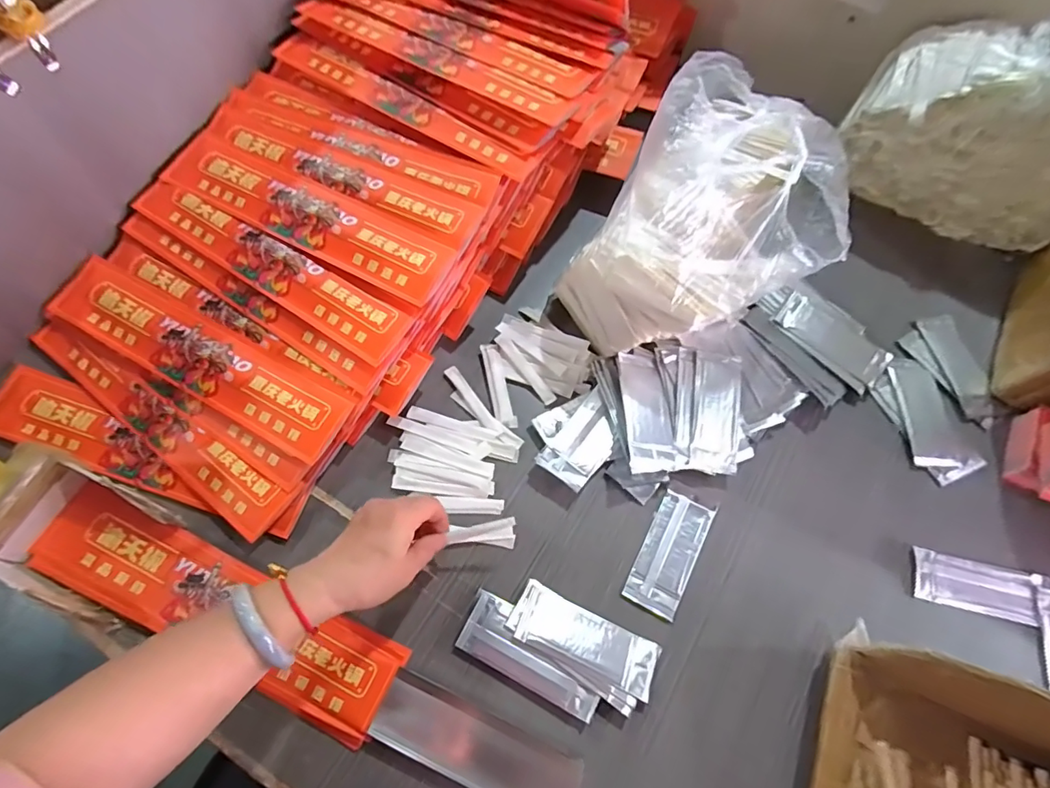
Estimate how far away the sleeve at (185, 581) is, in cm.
43.8
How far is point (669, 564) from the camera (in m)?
0.467
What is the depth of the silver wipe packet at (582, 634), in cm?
43.6
